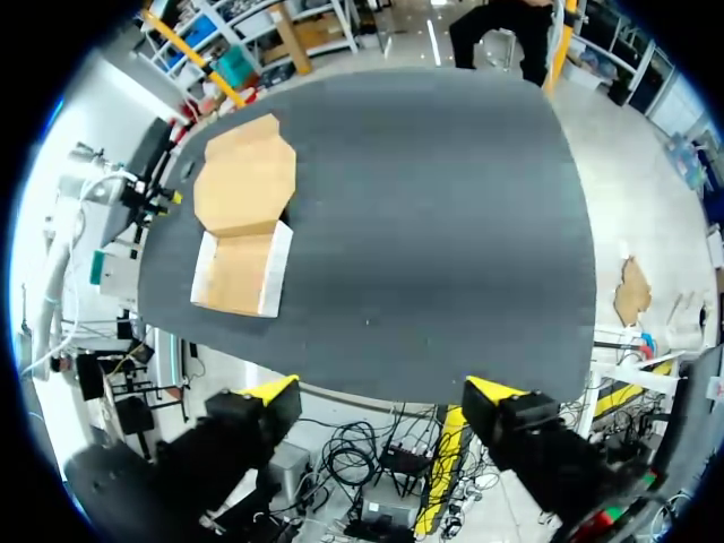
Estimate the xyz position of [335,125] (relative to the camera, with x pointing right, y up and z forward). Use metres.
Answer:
(-0.086, 0.331, 0.386)

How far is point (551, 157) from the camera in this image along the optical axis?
0.949 feet

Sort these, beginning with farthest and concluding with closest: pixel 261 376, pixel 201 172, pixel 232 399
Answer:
pixel 261 376 → pixel 201 172 → pixel 232 399

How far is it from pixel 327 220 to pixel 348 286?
0.114m

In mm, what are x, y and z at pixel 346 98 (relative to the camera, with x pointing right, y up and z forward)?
(-70, 424, 396)

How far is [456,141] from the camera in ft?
1.079

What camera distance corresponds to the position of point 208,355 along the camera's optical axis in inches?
51.10

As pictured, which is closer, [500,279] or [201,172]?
[500,279]

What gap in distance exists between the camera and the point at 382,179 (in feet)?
1.129

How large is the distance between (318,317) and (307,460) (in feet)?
3.331

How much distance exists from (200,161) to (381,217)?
642 millimetres

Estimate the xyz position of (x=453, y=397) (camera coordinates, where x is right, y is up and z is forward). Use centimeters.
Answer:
(9.9, -14.2, 28.1)

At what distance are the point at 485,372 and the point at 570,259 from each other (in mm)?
213

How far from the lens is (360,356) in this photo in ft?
1.028

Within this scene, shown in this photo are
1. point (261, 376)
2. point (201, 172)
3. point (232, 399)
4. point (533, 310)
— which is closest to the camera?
point (232, 399)

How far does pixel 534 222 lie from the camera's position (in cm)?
28.6

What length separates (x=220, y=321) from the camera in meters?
0.376

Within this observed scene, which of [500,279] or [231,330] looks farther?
[231,330]

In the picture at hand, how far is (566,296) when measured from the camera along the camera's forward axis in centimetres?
26.3

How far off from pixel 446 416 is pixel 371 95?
1144 mm

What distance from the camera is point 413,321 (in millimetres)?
305

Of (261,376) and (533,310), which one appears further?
(261,376)

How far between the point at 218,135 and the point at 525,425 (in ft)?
2.888
